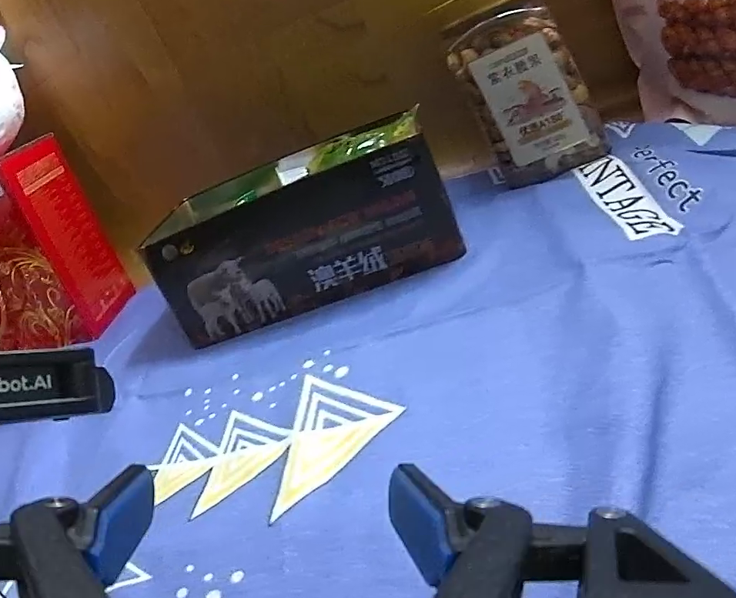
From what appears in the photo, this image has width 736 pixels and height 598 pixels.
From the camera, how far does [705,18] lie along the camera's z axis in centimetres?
33.4

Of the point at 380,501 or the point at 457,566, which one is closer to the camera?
the point at 457,566

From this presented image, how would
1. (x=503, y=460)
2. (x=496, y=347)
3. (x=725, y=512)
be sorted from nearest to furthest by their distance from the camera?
(x=725, y=512) < (x=503, y=460) < (x=496, y=347)

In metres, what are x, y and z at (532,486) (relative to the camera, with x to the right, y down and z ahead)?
(0.061, 0.066, 0.194)

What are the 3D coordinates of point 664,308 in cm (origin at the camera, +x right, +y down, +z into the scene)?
(13.7, 0.2, 23.9)

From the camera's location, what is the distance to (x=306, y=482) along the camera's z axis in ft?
0.79

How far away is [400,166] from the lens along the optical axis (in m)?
0.34

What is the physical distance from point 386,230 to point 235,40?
26.4 centimetres

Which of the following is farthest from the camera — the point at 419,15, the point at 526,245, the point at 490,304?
the point at 419,15

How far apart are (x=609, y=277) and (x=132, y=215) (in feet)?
1.58

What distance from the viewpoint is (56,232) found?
0.48 m

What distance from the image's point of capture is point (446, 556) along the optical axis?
3.43 inches

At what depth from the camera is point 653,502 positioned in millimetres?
168

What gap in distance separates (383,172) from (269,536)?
0.714ft

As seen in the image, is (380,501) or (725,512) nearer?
(725,512)

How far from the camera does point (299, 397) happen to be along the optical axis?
11.55 inches

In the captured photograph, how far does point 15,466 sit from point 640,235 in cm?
42.8

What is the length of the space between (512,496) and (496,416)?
0.04 m

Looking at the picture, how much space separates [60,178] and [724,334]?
551 millimetres

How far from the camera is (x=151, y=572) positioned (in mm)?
219

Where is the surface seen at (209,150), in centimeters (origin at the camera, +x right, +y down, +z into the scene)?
(-15.1, -14.8, 53.8)

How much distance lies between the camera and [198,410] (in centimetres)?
31.9

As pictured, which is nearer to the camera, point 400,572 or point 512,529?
point 512,529
